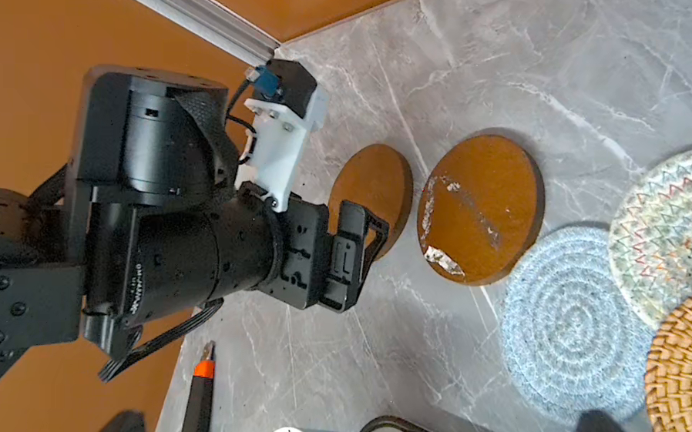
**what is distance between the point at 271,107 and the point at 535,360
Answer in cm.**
22.5 cm

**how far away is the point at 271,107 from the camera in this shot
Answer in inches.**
13.3 in

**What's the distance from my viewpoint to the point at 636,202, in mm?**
299 mm

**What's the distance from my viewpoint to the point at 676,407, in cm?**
26.2 cm

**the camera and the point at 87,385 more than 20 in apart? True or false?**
true

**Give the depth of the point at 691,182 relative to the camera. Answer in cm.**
28.1 cm

